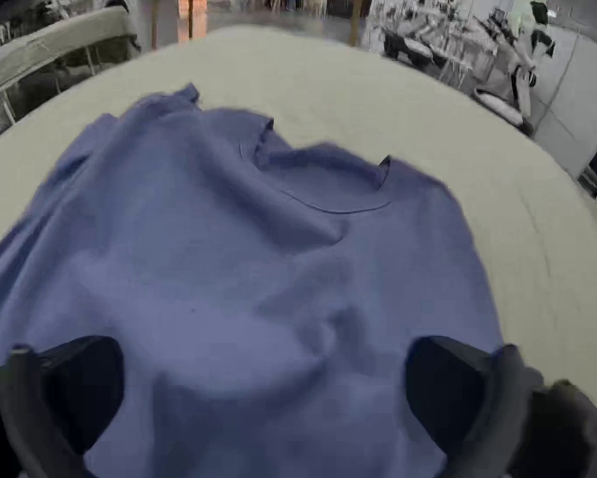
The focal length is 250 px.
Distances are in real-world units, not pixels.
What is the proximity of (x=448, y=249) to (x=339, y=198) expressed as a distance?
0.114 m

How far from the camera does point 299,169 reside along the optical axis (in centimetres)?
22.4

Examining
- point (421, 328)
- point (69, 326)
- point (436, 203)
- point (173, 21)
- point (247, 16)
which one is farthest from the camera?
point (247, 16)

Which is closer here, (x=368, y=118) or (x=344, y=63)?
(x=368, y=118)

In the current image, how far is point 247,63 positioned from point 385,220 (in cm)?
43.4

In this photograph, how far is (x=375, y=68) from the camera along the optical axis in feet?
1.849

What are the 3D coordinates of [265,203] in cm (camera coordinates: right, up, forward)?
(-2.4, 2.6, 18.0)

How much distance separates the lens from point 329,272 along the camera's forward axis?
6.39 inches

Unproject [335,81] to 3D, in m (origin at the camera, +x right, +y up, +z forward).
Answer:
(0.081, 0.303, 0.420)

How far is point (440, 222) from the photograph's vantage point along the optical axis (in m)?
0.225

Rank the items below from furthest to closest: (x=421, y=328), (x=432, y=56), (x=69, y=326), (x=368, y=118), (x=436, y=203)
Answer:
(x=432, y=56), (x=368, y=118), (x=436, y=203), (x=421, y=328), (x=69, y=326)

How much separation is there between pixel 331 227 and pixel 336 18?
7.552 meters

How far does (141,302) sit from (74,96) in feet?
1.465

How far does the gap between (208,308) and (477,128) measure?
65.7 centimetres

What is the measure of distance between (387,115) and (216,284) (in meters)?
0.366

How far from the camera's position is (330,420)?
11.3 centimetres

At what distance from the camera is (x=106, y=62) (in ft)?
3.461

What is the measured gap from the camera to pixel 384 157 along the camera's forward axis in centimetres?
27.6

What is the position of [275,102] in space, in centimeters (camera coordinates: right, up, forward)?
(-2.9, 19.2, 31.5)

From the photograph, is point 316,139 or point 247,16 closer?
point 316,139

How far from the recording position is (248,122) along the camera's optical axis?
0.230 m

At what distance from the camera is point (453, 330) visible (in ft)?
0.531

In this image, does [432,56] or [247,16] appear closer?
[432,56]
